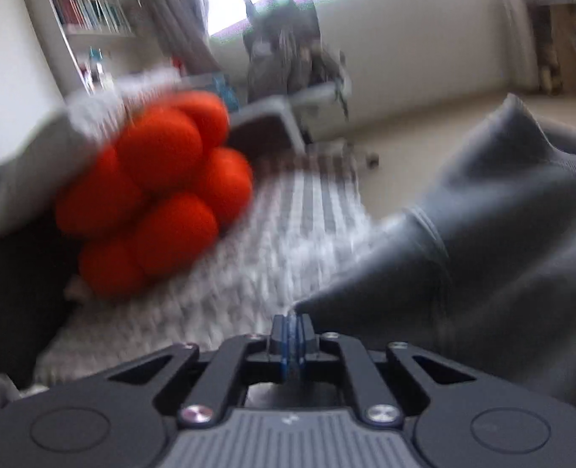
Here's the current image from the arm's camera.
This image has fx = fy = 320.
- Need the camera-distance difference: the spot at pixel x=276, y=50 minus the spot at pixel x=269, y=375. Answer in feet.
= 4.1
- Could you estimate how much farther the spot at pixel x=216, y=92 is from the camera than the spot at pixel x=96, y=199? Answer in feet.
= 3.8
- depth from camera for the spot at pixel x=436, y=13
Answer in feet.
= 5.3
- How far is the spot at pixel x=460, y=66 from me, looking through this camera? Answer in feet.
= 5.9
